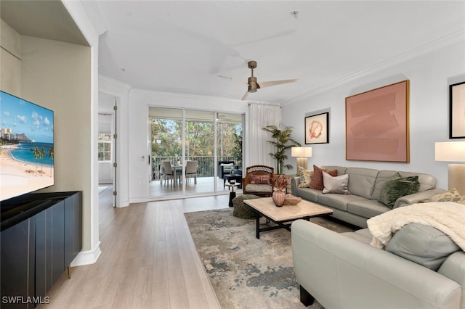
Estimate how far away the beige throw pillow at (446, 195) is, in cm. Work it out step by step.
Endpoints: (429, 198), (461, 199)
Actual size ≈ 36.9 cm
Apparent size = √((461 − 429)² + (199 − 198)²) = 32 px
Focal length ≈ 200 px
Distance = focal length × actual size / apparent size = 200 × 36.9 / 32 = 230.6 cm
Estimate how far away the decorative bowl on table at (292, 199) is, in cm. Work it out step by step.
Endpoints: (284, 199), (301, 199)
Actual size ≈ 24.6 cm
Apparent size = 301 − 284 = 17 px
Distance = focal length × actual size / apparent size = 200 × 24.6 / 17 = 289.4 cm
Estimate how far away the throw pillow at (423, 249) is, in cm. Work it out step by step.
Endpoints: (385, 247), (461, 250)
Actual size ≈ 35.5 cm
Apparent size = √((461 − 385)² + (250 − 247)²) = 76 px
Distance = focal length × actual size / apparent size = 200 × 35.5 / 76 = 93.4 cm
